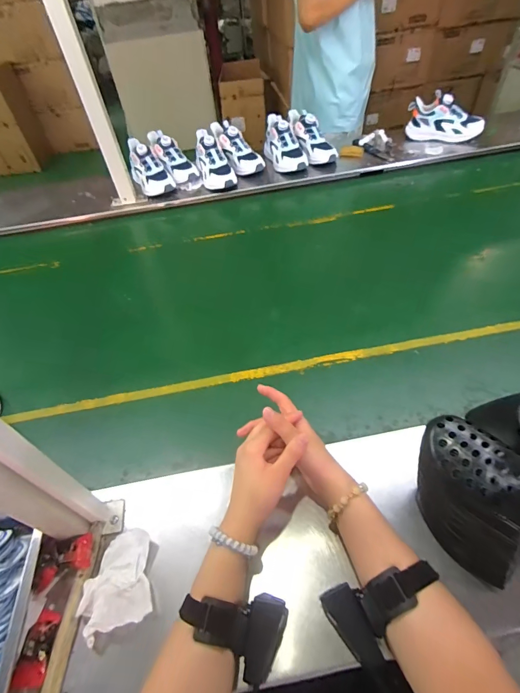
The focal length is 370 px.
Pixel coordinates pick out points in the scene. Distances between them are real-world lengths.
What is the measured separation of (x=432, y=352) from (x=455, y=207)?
538mm

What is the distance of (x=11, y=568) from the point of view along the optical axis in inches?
16.67

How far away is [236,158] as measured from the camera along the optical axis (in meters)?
1.070

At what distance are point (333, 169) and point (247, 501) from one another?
3.295ft

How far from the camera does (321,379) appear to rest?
633 millimetres

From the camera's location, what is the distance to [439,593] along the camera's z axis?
1.156 feet

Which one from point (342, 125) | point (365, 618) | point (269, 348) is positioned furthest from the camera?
point (342, 125)

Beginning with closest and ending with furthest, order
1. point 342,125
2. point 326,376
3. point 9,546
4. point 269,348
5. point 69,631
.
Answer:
point 69,631 < point 9,546 < point 326,376 < point 269,348 < point 342,125

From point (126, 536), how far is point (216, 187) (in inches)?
35.87

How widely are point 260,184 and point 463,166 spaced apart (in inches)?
23.98

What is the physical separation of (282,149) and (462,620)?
3.648 feet

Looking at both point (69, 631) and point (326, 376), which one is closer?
point (69, 631)

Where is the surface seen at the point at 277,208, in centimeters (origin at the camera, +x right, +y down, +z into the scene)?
(5.4, -42.8, 113.0)

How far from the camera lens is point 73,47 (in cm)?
78.1

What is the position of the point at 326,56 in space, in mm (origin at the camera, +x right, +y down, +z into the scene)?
(205, -894, 1129)

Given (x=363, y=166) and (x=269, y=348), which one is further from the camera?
(x=363, y=166)

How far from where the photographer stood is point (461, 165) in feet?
3.576

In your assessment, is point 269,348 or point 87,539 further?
point 269,348

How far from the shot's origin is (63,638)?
39.3 cm

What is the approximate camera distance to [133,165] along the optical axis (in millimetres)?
1053

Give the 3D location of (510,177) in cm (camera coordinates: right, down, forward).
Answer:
(74.4, -50.3, 108.6)

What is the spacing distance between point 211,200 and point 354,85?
0.600 metres

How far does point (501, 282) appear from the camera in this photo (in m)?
0.798
